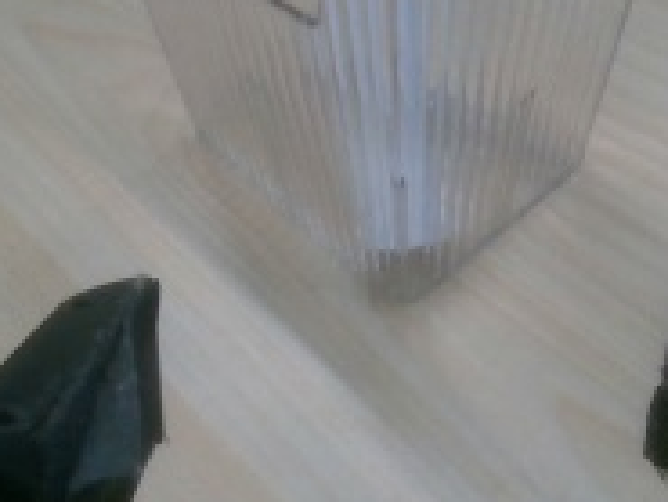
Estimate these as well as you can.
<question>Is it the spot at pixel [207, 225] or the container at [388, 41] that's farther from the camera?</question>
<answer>the spot at pixel [207, 225]</answer>
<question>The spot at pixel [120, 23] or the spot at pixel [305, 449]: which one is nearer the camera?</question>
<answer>the spot at pixel [305, 449]</answer>
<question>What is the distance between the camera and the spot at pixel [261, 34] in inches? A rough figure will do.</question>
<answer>approximately 7in</answer>
